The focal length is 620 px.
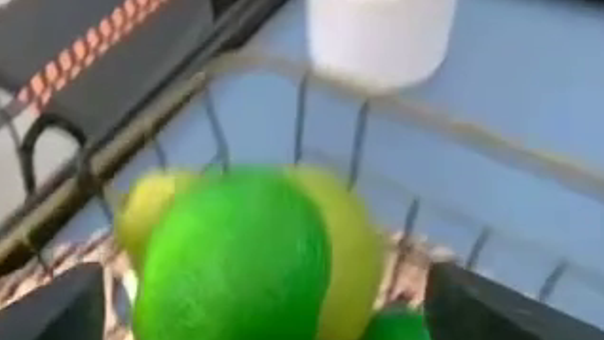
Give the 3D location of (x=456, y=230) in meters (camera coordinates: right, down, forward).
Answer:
(0.080, 0.032, 0.339)

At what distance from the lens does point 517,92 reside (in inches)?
16.28

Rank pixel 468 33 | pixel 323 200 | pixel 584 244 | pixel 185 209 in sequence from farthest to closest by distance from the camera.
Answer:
pixel 468 33, pixel 584 244, pixel 323 200, pixel 185 209

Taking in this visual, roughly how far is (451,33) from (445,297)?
38.4 centimetres

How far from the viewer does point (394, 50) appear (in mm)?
397

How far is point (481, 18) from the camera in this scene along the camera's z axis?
471 mm

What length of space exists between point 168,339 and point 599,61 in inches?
14.86

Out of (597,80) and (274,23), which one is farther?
(274,23)

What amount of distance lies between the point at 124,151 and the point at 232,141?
0.068m

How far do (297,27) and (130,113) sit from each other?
0.489 ft

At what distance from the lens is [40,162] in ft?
4.681

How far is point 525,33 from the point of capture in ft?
1.497

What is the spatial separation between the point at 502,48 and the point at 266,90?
0.163 metres

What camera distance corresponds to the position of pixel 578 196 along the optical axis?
0.353m

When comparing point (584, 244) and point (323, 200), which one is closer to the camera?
point (323, 200)

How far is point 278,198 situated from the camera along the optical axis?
16.5cm

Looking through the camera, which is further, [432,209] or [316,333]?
[432,209]

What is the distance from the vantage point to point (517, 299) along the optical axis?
9.4 cm

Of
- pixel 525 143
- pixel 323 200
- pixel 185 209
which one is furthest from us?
pixel 525 143

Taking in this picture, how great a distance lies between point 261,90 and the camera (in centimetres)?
42.4

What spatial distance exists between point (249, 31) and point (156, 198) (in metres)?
0.283

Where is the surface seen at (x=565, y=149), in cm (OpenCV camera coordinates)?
(14.8, -1.2, 37.8)

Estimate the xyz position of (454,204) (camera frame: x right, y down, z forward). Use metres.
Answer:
(0.081, 0.019, 0.351)
